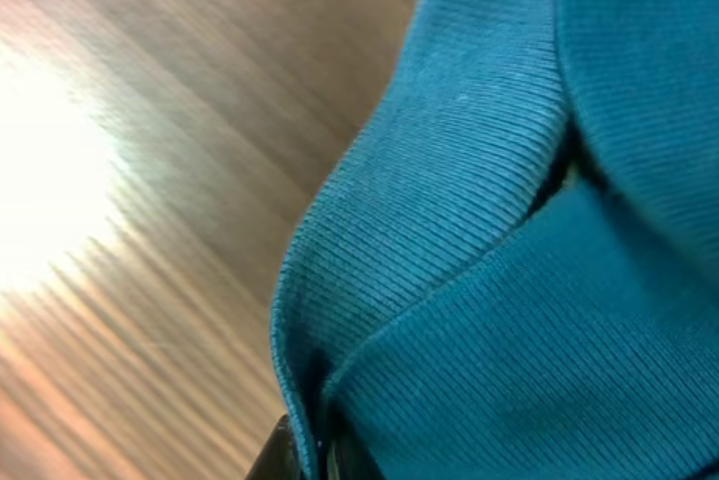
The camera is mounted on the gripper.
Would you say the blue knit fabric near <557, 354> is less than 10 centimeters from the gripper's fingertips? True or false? true
